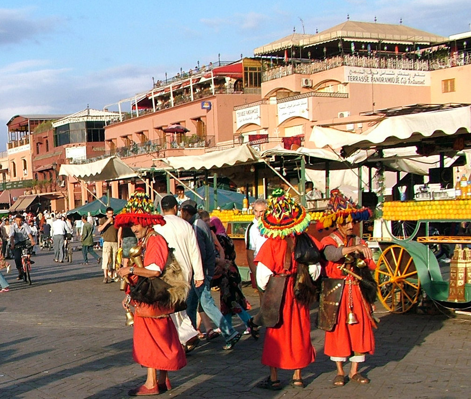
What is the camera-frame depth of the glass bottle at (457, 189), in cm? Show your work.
Edges: (458, 177), (458, 199)
Actual size parallel to the image plane ≈ 27.1 cm
Size in the image = 199 - 177 = 22 px
Focal length ≈ 700 px
Depth = focal length · actual size / size in the image = 700 · 27.1 / 22 = 862.3 cm
